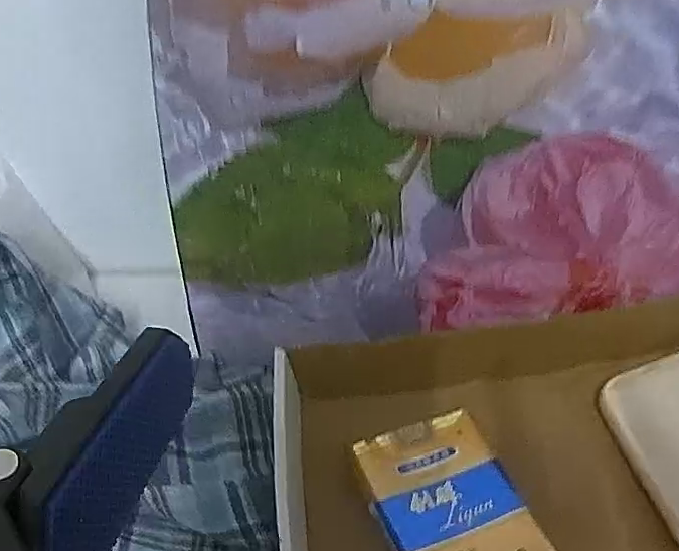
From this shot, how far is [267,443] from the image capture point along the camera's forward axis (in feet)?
0.854

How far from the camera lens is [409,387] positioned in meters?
0.281

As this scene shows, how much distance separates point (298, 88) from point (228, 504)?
0.556ft

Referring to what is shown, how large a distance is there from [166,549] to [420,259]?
172 millimetres

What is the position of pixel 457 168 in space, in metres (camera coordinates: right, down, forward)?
(0.049, -0.044, 0.252)

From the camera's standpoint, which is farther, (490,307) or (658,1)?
(490,307)

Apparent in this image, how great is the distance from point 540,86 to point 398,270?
102 millimetres

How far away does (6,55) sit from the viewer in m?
0.268

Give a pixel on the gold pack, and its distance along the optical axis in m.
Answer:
(457, 523), 0.223 m

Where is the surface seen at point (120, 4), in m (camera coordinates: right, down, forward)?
(-0.106, -0.118, 0.253)

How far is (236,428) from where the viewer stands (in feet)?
0.856

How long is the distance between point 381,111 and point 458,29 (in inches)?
1.75

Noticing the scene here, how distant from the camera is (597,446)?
25.7cm

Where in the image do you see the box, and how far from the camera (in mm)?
[289, 493], 219 mm

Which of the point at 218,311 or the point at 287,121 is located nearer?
the point at 287,121

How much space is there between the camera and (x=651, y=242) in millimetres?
269

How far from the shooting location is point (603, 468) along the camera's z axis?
9.85 inches

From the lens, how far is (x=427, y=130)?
9.58 inches

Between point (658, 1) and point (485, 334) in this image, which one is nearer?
point (658, 1)
